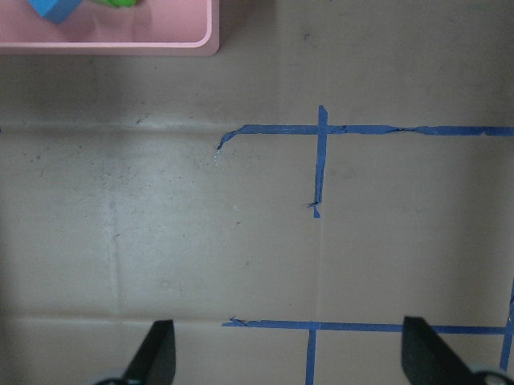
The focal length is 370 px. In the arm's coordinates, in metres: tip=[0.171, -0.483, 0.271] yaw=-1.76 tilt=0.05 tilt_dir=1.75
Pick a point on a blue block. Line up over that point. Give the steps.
Blue block: pixel (56, 11)
Spot straight below the gripper: (280, 210)
Gap right in the image ≈ -0.225 m
Gap up in the image ≈ 0.221 m
Image right, in the arm's axes = (cos(yaw), sin(yaw)) = (cos(-1.76), sin(-1.76)) = (-0.188, -0.982)
Image up, in the arm's axes = (-sin(yaw), cos(yaw)) = (0.982, -0.188)
Move = gap right × image right + gap up × image up = -0.225 × (-0.188, -0.982) + 0.221 × (0.982, -0.188) = (0.259, 0.179) m
New position = tip + move = (0.171, -0.483) + (0.259, 0.179) = (0.430, -0.304) m
Distance to move = √(0.259² + 0.179²) = 0.315 m
Lined up already (within 0.02 m)? 0.315 ≥ 0.02, so no
